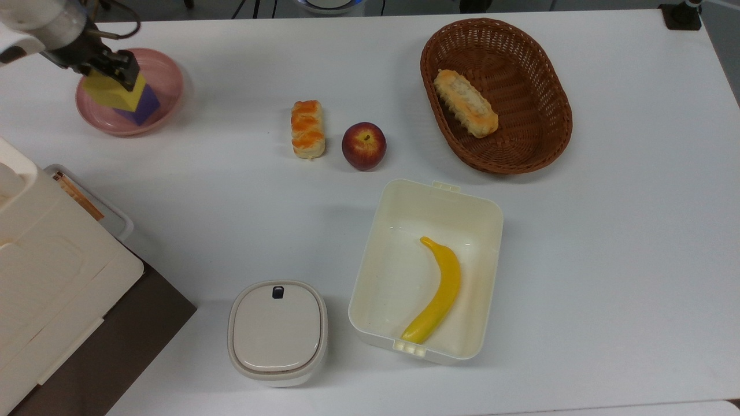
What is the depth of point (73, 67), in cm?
75.9
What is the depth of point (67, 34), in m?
0.637
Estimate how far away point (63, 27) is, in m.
0.624
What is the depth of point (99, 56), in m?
0.720
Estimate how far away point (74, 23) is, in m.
0.637
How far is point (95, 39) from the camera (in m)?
0.697
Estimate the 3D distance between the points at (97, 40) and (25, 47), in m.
0.095
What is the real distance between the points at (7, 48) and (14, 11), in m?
0.065
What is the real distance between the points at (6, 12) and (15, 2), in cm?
2.7
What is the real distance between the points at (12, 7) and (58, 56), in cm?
12.1
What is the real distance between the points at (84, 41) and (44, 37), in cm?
5.9
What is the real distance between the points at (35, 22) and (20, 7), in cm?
2.9
